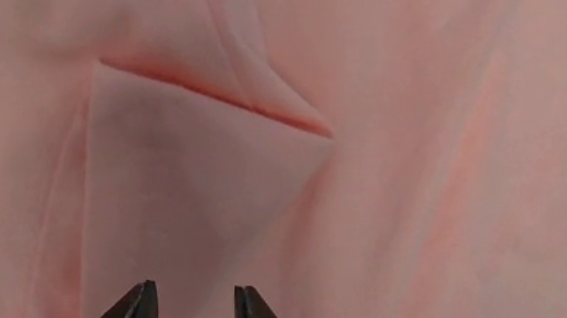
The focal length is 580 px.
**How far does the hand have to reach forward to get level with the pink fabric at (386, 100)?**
6.8 centimeters

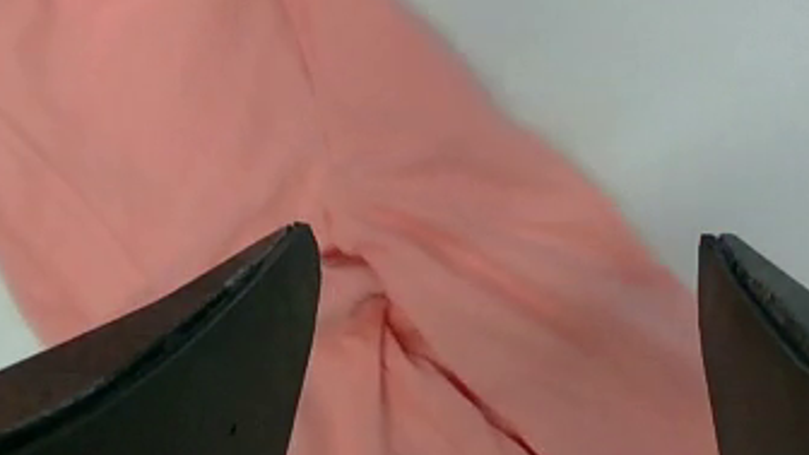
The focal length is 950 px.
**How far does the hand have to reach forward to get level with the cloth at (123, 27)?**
18.7 centimeters

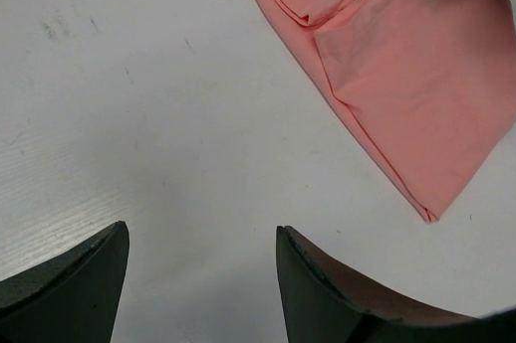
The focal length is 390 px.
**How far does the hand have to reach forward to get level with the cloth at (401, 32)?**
27.0 centimeters

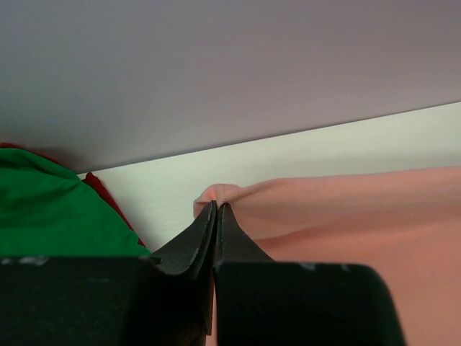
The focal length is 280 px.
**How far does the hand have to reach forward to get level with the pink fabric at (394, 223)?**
7.2 centimeters

